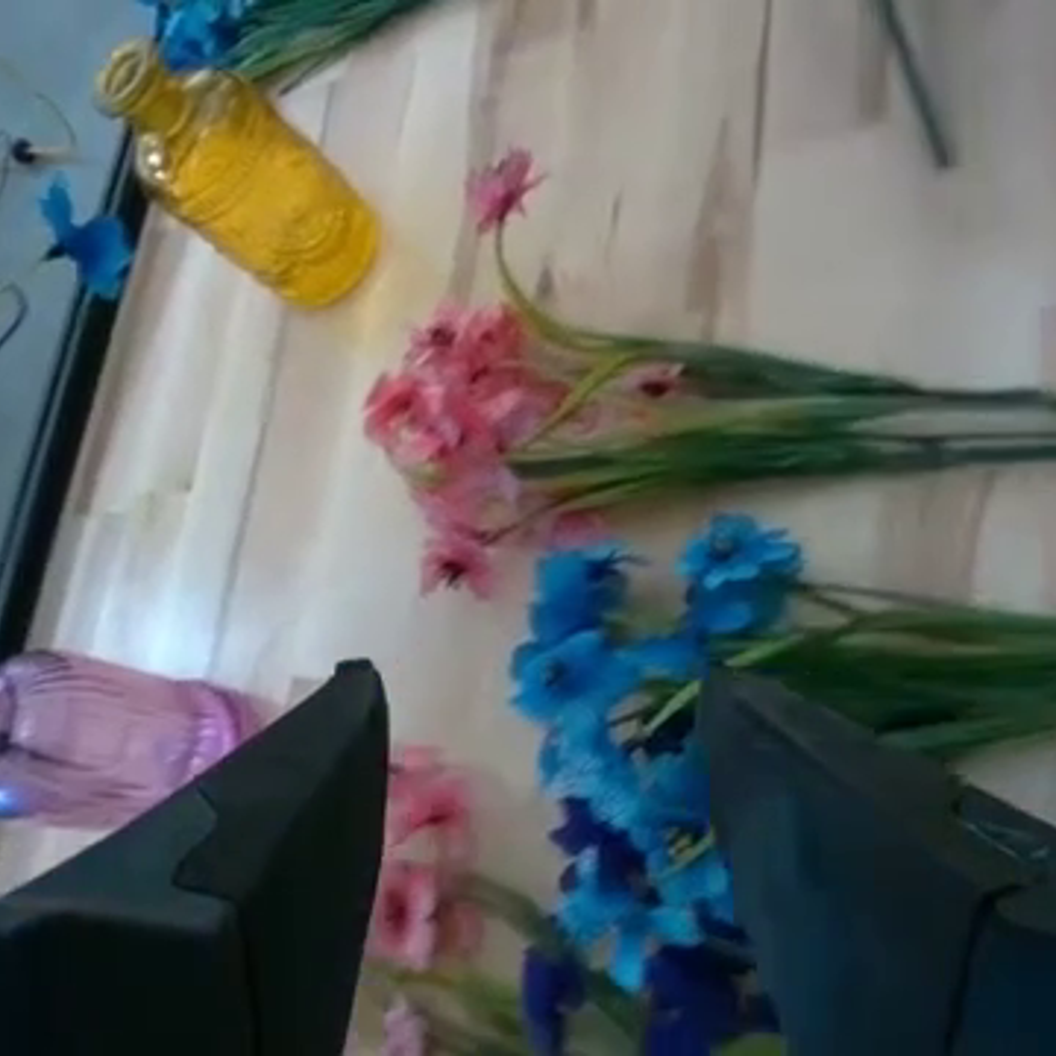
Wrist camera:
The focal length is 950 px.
After trading the spots of the yellow vase at pixel column 239, row 177 and the pink vase at pixel column 71, row 737, which way would the yellow vase at pixel column 239, row 177 have moved in the picture, left or right?
A. left B. right
Answer:
A
Shifting the pink vase at pixel column 71, row 737 which way, left or right in the camera view, would widen the horizontal gap between it and the yellow vase at pixel column 239, row 177?
A. left B. right
Answer:
A
